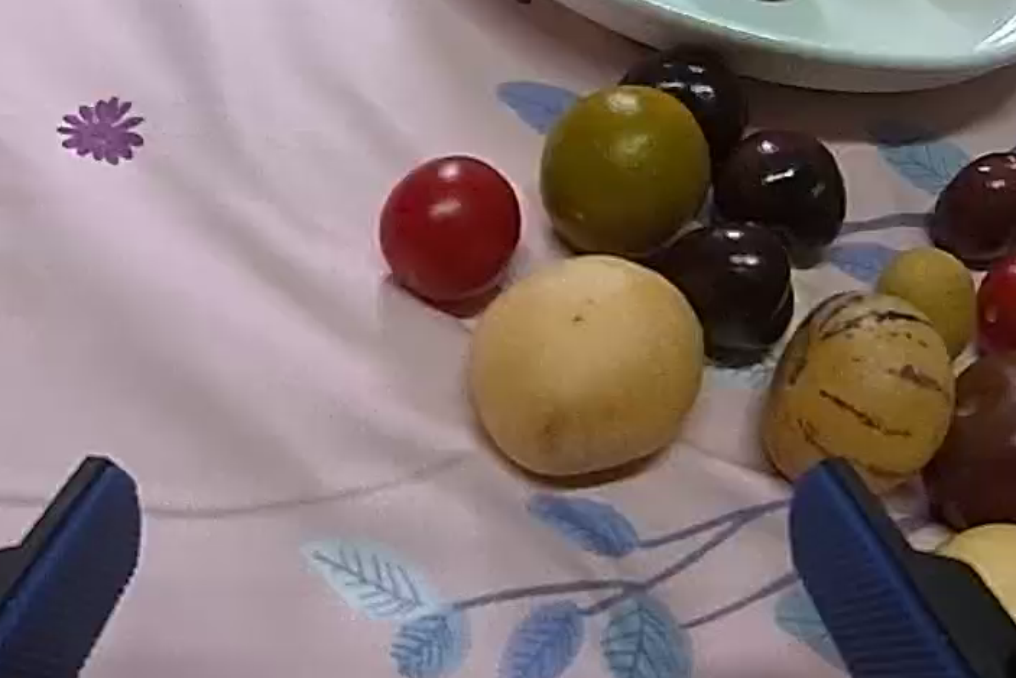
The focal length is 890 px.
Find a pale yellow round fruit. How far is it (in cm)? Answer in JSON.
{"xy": [586, 362], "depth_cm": 15.7}
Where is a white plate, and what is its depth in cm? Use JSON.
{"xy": [875, 16], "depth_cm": 27.5}
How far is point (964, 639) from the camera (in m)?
0.071
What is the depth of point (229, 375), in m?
0.183
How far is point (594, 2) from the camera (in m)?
0.236
